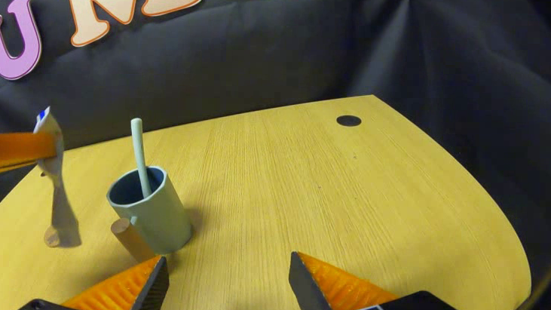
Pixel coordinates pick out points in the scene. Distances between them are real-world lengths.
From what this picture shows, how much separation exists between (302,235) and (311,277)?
0.162 metres

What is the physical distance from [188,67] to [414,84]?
689mm

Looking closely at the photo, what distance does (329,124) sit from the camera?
520 millimetres

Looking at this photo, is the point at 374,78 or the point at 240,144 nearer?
the point at 240,144

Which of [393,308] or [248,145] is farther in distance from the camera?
[248,145]

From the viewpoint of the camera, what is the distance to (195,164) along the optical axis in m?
0.443

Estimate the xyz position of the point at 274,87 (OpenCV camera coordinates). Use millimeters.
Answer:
(3, -199, 616)

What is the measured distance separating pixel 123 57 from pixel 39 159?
19.58 inches

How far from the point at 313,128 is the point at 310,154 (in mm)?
104

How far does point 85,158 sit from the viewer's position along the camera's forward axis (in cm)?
52.8

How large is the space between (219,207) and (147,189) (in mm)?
115

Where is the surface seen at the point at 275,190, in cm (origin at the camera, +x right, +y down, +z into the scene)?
(0.1, 5.9, 35.3)

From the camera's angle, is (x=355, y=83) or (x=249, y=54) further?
(x=355, y=83)

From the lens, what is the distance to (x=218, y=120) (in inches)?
24.40

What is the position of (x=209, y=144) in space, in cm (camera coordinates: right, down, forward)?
(-14.0, -2.6, 50.7)

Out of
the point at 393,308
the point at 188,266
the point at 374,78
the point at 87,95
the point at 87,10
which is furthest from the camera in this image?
the point at 374,78

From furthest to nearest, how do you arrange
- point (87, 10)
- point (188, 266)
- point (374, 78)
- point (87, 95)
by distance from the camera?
point (374, 78)
point (87, 95)
point (87, 10)
point (188, 266)

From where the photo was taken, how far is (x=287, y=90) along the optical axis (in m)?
0.627

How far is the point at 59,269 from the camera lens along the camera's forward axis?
0.211m

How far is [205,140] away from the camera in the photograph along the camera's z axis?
524mm

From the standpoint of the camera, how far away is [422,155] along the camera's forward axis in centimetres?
38.3

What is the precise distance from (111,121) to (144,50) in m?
0.259

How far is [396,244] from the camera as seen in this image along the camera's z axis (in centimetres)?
24.3
